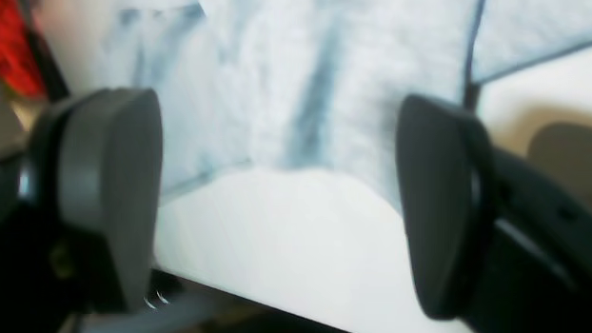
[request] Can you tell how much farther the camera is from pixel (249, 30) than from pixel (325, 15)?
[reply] 5.4cm
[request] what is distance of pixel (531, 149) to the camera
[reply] 14.0cm
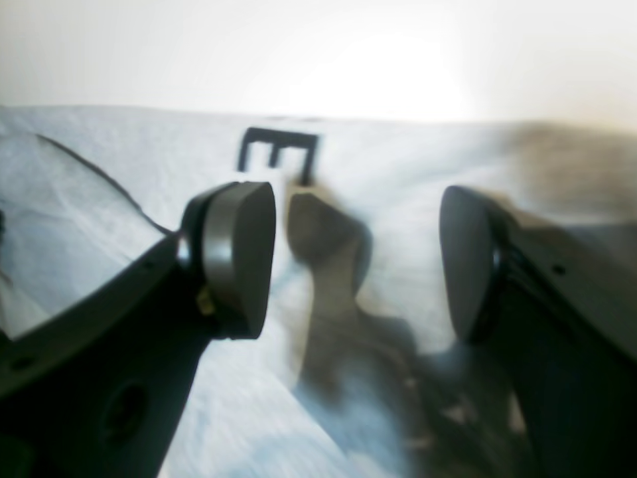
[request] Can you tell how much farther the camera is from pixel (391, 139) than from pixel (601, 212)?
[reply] 3.7cm
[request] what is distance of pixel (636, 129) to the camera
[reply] 8.4cm
